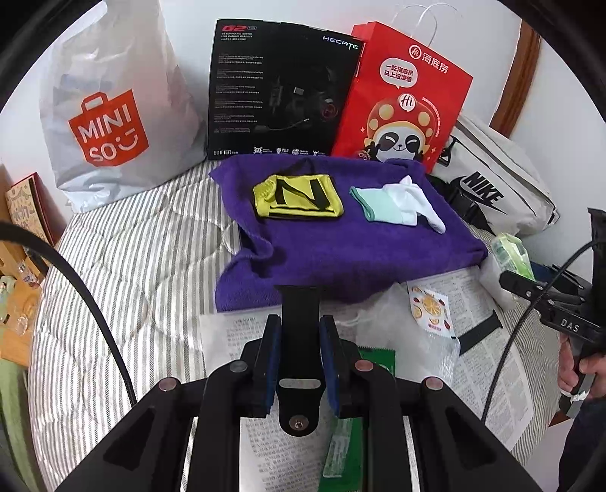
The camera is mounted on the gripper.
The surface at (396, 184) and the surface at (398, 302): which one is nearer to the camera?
surface at (398, 302)
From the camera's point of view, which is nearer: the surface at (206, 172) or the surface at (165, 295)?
surface at (165, 295)
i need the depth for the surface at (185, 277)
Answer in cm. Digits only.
20.3
